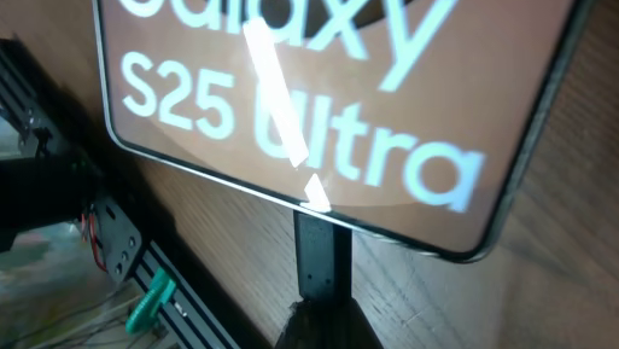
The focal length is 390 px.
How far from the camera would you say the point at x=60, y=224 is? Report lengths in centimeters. I'd say 36.2 centimeters.
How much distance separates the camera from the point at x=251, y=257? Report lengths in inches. Approximately 12.1 inches.
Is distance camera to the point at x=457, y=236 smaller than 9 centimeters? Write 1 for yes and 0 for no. 1
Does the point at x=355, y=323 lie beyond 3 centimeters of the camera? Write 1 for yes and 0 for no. 1
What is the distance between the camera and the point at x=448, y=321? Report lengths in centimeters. The camera is 23.3 centimeters from the point at x=448, y=321.
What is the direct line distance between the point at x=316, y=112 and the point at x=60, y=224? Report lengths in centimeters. Roughly 38.3 centimeters in a straight line.
